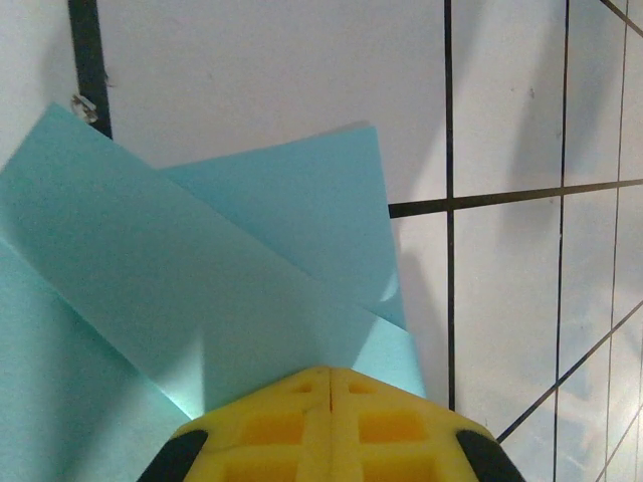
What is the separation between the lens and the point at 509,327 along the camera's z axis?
0.163 meters

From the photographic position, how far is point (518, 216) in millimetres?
161

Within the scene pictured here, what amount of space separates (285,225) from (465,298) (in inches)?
3.19

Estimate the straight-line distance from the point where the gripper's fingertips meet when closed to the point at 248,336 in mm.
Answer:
27

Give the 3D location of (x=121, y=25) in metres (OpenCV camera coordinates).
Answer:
(-0.032, -0.035, 0.063)

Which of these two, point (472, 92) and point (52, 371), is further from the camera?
point (472, 92)

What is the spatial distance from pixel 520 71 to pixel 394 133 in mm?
84

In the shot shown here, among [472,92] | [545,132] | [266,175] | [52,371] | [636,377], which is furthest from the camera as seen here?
[636,377]

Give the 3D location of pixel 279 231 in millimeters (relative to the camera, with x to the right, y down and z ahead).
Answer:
(-9, -3, 85)

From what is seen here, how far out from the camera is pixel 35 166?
0.055 m

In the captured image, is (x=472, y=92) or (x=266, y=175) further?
(x=472, y=92)

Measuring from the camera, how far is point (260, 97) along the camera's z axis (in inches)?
3.15

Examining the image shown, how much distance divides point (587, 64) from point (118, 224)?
0.239m

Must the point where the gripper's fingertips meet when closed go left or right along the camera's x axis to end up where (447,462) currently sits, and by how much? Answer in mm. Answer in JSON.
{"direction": "right", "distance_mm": 17}

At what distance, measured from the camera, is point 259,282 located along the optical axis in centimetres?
7.8

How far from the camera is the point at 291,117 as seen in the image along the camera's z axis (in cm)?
8.5

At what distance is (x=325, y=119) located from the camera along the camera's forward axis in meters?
0.091

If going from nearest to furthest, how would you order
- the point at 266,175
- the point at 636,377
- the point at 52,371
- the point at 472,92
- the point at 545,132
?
the point at 52,371
the point at 266,175
the point at 472,92
the point at 545,132
the point at 636,377

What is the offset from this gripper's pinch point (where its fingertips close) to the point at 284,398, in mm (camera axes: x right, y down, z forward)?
(-8, -5, -18)

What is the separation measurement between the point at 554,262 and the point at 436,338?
100mm

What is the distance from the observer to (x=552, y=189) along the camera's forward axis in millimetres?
183

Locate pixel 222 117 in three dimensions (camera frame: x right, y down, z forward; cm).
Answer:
(-1.8, -2.4, 7.5)

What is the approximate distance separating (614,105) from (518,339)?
0.558 feet

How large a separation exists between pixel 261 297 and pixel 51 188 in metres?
0.040

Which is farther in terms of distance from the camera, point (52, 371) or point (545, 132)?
point (545, 132)

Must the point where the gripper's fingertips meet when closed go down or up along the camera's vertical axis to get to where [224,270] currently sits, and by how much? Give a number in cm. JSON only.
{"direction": "up", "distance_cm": 2.9}

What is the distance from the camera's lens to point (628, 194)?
274 millimetres
